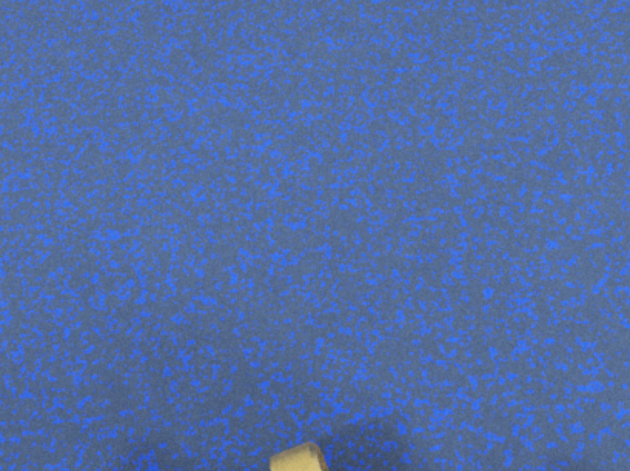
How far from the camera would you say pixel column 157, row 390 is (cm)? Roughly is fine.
15 cm.
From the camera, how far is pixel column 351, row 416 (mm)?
145 mm.
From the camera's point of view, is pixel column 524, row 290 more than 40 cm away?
No.
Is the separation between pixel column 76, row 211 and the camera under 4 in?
No.
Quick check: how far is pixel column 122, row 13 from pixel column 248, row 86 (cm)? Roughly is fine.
4 cm.
